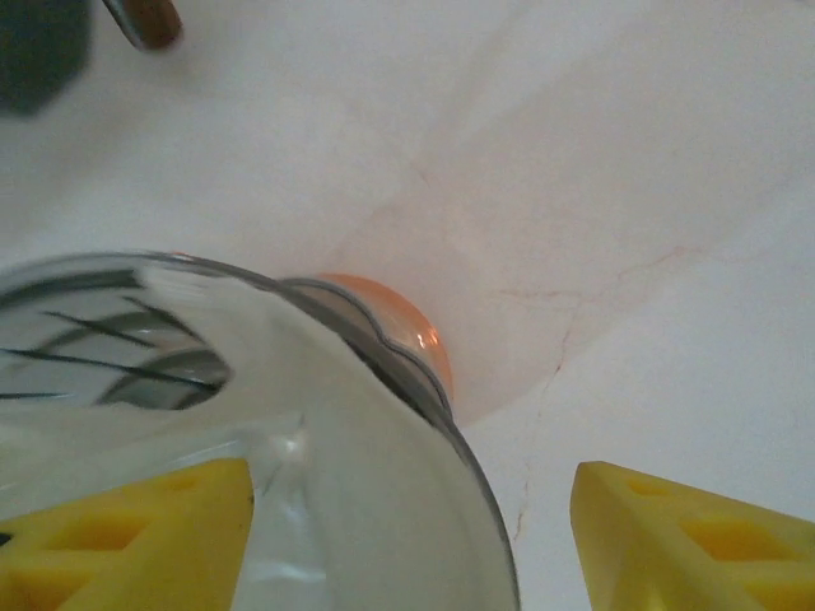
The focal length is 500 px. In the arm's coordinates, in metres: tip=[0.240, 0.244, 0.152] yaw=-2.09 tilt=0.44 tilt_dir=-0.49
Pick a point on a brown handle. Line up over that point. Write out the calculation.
Brown handle: pixel (144, 21)
Going straight down, the gripper lands at: (414, 369)
Gap right in the picture ≈ -0.100 m
Gap up in the picture ≈ 0.135 m
Picture right, in the arm's axes = (cos(yaw), sin(yaw)) = (cos(-2.09), sin(-2.09)) = (-0.496, -0.868)
Picture up, in the arm's axes = (-sin(yaw), cos(yaw)) = (0.868, -0.496)
Move = gap right · picture right + gap up · picture up = -0.100 · (-0.496, -0.868) + 0.135 · (0.868, -0.496) = (0.167, 0.020) m
Target = tip + move = (0.240, 0.244) + (0.167, 0.020) = (0.407, 0.264) m
Length of the move = √(0.167² + 0.020²) = 0.168 m
Lined up before the move (within 0.02 m)? 0.168 ≥ 0.02, so no
